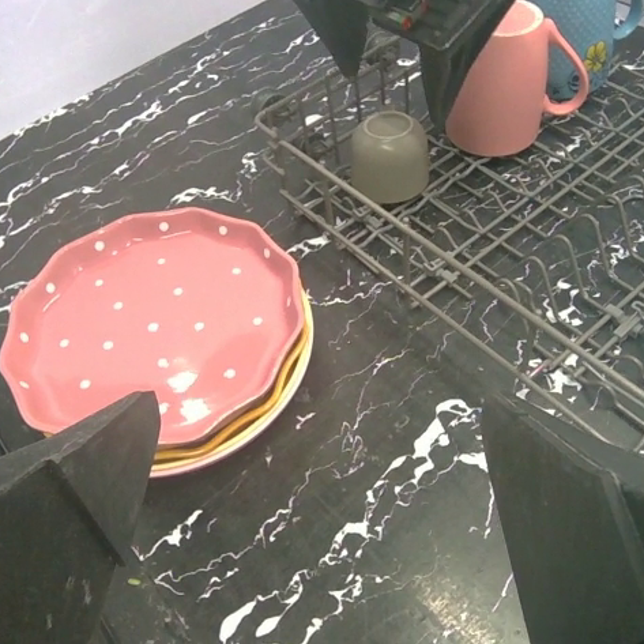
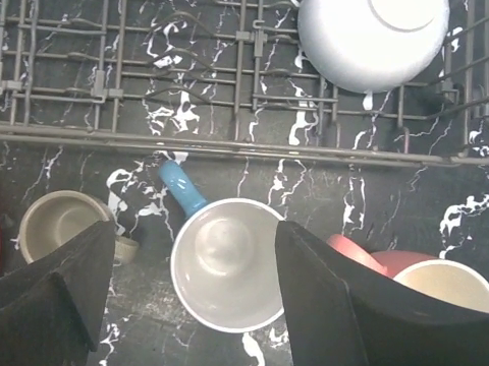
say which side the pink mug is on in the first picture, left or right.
Right.
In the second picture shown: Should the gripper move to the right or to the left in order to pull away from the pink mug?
Left.
